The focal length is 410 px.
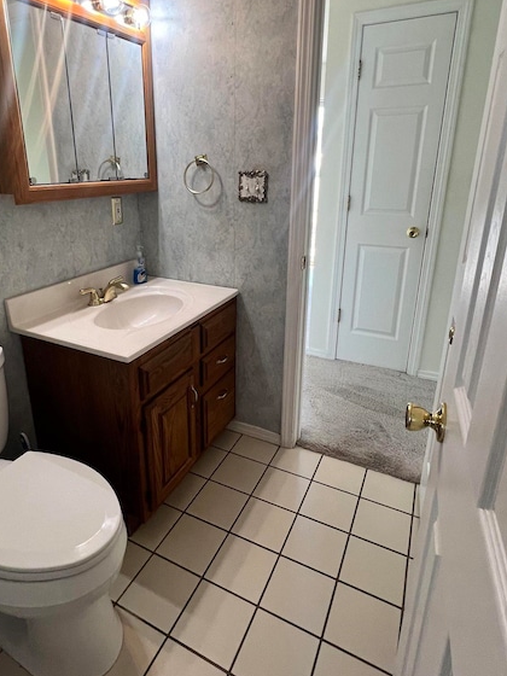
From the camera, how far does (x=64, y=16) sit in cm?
131

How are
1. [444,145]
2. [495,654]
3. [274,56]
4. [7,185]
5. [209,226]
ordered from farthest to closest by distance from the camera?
[444,145] → [209,226] → [274,56] → [7,185] → [495,654]

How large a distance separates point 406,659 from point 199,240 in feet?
5.16

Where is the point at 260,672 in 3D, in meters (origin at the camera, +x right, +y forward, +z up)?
(0.01, 1.30, -0.94)

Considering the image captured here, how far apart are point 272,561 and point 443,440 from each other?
1.04 meters

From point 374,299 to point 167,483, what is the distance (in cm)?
176

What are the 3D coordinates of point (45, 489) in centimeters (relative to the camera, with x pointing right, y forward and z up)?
(-61, 119, -43)

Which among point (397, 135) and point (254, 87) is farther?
point (397, 135)

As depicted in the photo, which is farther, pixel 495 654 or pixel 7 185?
pixel 7 185

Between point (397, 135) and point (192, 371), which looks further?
point (397, 135)

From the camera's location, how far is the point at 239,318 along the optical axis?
1.97m

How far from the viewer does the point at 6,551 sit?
102cm

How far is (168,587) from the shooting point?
4.89 feet

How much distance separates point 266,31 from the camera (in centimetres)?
147

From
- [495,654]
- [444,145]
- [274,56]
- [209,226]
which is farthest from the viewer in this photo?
[444,145]

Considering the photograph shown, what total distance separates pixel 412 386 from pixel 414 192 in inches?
46.5

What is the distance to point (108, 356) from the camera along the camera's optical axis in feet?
4.33

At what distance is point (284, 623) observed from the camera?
1422 mm

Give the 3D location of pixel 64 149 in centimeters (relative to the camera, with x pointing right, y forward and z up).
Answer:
(-73, 144, 73)

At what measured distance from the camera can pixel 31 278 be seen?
4.95 feet

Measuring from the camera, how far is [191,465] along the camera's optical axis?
1.85 metres

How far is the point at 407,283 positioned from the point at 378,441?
3.24 feet

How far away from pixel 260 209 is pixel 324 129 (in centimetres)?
112
